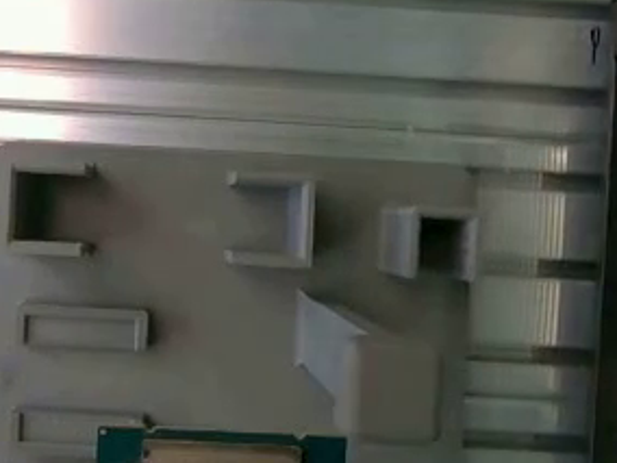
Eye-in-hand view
Camera-to-pixel (x=403, y=374) range? Answer in a sentence.
The camera sees pixel (x=403, y=374) at a depth of 25.7cm.
What depth would a depth sensor at the camera report for pixel (x=505, y=105)? Answer in a sentence.
Looking through the camera, pixel (x=505, y=105) is about 41.3cm away.
Give the depth of pixel (x=376, y=211) relative to the camera. Answer in a sentence.
Relative to the camera, pixel (x=376, y=211) sits at a depth of 40.0cm.
What's the depth of pixel (x=292, y=96) in this frame? Answer in a sentence.
Pixel (x=292, y=96) is at a depth of 39.8cm.
Give me the depth of pixel (x=170, y=109). Answer in a sentence.
In this image, the depth of pixel (x=170, y=109) is roughly 39.0cm.
Give the depth of pixel (x=468, y=153) relative to the camera. Answer in a sentence.
Pixel (x=468, y=153) lies at roughly 41.1cm from the camera.
How far does the camera sit from pixel (x=137, y=31)? Answer in a sentence.
The depth of pixel (x=137, y=31) is 38.6cm.
If I drew a straight line from pixel (x=505, y=105) to pixel (x=170, y=109), how long would it be? Answer in a sentence.
The distance of pixel (x=505, y=105) from pixel (x=170, y=109) is about 15.4cm.
